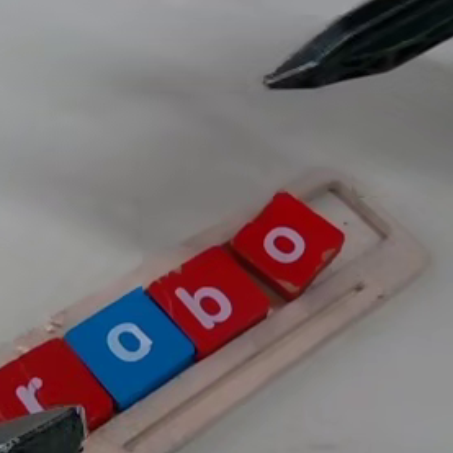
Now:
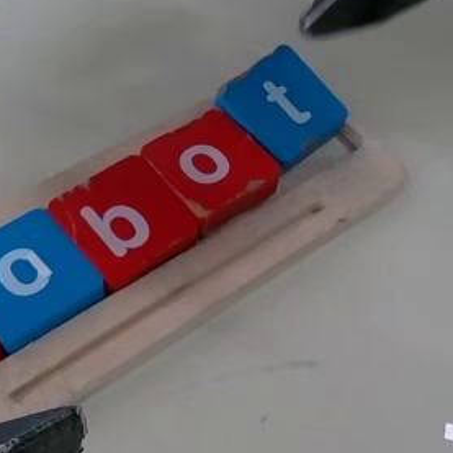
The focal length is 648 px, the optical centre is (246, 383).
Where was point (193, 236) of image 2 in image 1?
[265, 311]
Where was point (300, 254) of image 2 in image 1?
[349, 325]
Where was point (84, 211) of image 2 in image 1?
[178, 291]
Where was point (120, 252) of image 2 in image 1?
[208, 325]
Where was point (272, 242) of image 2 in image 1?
[325, 316]
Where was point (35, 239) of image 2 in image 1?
[136, 315]
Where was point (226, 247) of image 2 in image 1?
[289, 320]
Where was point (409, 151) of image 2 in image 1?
[433, 237]
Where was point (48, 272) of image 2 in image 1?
[149, 342]
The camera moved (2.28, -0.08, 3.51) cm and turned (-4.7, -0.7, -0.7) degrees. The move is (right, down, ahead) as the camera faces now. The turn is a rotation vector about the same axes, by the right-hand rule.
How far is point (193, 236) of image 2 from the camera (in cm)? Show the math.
Match in image 1: (265, 311)
Lens distortion: small
Corrected for the turn = (265, 311) rotated by (4.7, 0.7, 0.7) degrees = (274, 257)
Shift in x = 274 - 193 = 81 px
Pixels from centre = 274 - 246 = 28 px
Depth = (focal length * move right - pixels from centre * move ahead) / shift = (648 * 2.28 - 28 * 3.51) / 81 = (1477.44 - 98.28) / 81 = 1379.16 / 81 = 17.0 cm
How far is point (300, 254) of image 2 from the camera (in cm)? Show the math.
Match in image 1: (349, 325)
Lens distortion: small
Corrected for the turn = (349, 325) rotated by (4.7, 0.7, 0.7) degrees = (359, 272)
Shift in x = 359 - 300 = 59 px
Pixels from centre = 359 - 246 = 113 px
Depth = (focal length * move right - pixels from centre * move ahead) / shift = (648 * 2.28 - 113 * 3.51) / 59 = (1477.44 - 396.63) / 59 = 1080.81 / 59 = 18.3 cm
